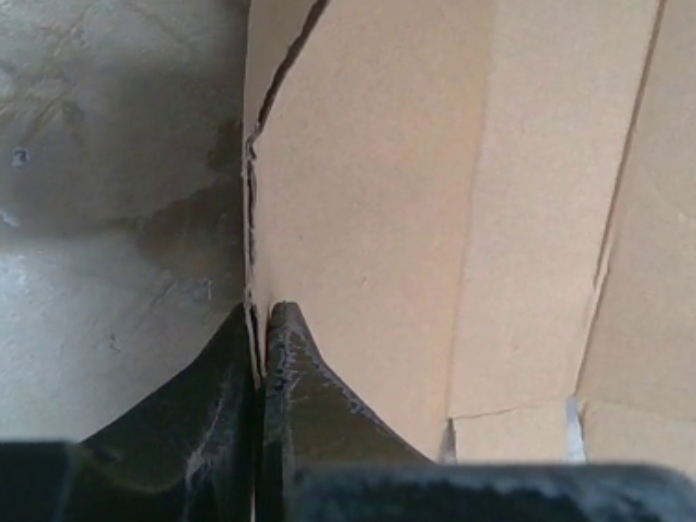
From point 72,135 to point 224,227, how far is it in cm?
4.6

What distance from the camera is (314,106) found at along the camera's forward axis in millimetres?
144

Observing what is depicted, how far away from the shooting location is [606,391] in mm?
279

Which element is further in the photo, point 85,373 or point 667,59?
point 667,59

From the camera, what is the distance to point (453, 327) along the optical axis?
0.779 feet

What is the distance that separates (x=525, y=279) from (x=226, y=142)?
11.8cm

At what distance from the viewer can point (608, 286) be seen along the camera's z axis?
0.255 meters

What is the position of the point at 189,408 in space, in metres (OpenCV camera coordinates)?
(-0.020, 0.018, 0.090)

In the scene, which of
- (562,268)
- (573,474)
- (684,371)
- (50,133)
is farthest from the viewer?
(684,371)

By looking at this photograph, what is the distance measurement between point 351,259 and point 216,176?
3.8 centimetres

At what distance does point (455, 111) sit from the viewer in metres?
0.187

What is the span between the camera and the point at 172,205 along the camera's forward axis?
0.167 metres

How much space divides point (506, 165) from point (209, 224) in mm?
92

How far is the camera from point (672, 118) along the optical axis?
222mm

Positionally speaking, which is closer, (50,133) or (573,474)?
(573,474)

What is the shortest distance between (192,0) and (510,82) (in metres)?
0.094

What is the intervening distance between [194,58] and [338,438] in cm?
10.1

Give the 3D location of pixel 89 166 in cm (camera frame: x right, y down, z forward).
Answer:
(-5.6, -2.0, 15.1)

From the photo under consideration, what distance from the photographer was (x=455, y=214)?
0.210 meters

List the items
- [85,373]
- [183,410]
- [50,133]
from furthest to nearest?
[85,373] → [50,133] → [183,410]

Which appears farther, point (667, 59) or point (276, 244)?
point (667, 59)

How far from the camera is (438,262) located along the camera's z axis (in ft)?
0.696

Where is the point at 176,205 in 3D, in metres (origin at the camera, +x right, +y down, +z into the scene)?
(-0.041, -0.013, 0.168)
